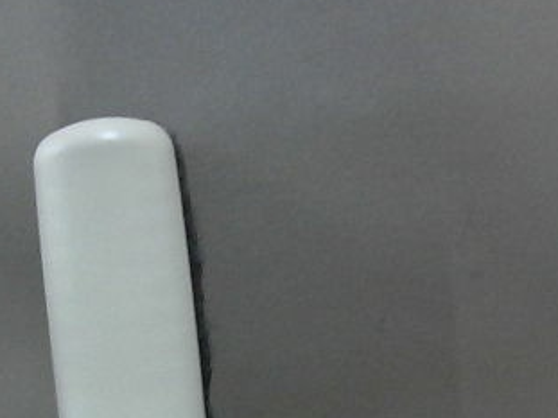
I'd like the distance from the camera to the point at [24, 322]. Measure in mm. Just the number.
271
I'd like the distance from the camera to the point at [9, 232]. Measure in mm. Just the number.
274
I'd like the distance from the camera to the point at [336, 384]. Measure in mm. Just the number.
272
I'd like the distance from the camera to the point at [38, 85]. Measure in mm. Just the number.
277
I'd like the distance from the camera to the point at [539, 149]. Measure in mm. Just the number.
279
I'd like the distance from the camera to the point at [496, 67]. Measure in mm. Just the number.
280
